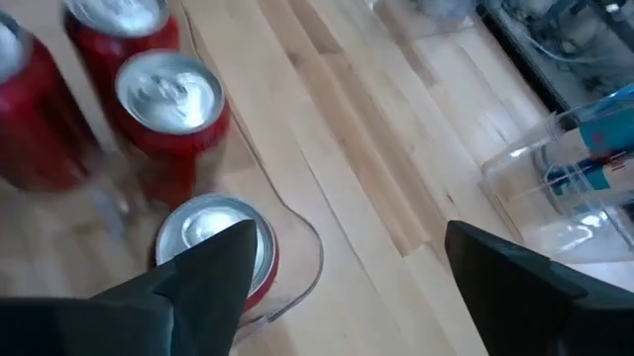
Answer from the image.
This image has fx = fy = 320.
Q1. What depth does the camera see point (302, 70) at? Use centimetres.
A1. I'd say 38.8 cm.

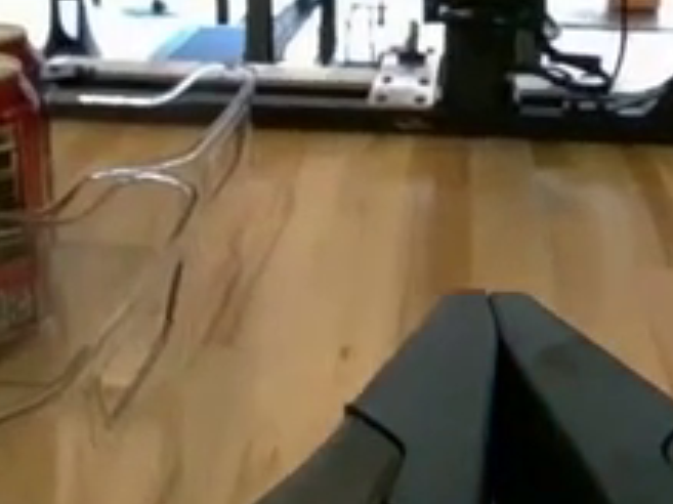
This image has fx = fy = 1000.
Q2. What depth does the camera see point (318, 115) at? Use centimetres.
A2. I'd say 67.1 cm.

